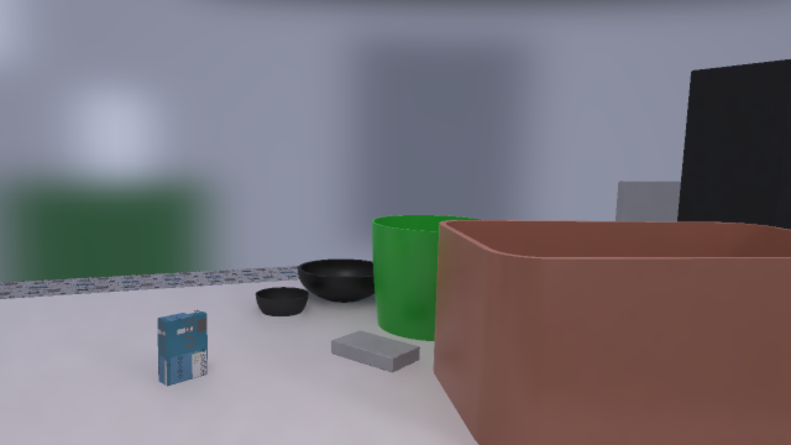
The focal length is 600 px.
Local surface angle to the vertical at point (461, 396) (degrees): 0
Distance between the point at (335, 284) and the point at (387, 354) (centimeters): 20.0
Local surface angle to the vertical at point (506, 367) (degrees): 0
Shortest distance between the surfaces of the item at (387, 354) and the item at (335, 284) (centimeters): 12.4
